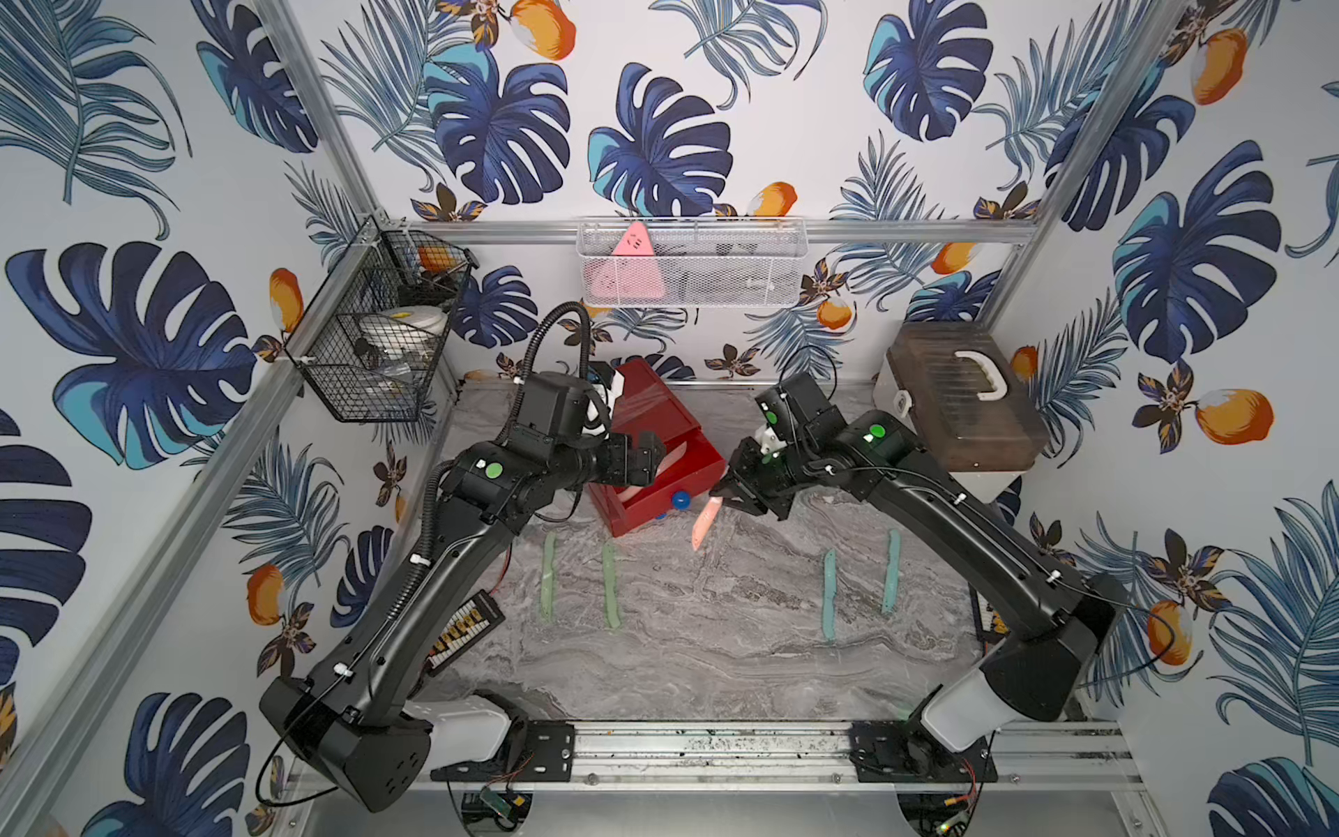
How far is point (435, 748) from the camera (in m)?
0.515
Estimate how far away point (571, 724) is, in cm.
78.9
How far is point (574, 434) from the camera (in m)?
0.536
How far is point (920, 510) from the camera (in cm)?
47.9
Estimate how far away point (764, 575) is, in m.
0.938
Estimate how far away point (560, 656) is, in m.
0.854
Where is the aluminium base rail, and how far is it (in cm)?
(609, 756), 77.2 cm
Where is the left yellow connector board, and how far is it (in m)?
(493, 615), 0.876 m
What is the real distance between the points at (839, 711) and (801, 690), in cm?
6.2
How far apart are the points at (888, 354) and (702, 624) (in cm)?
68.3
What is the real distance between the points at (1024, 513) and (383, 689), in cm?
110.4
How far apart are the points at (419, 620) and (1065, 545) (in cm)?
100.8
